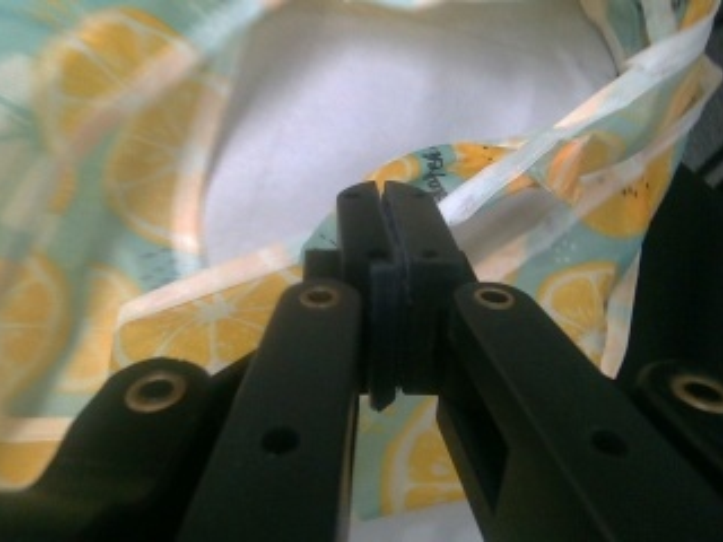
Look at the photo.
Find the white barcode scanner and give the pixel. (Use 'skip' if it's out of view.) skip
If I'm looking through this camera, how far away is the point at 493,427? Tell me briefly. Around 7.6 cm.
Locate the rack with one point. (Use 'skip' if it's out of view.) skip
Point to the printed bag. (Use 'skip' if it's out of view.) 206,328
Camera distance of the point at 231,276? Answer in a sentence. The camera is 13.4 cm from the point at 231,276.
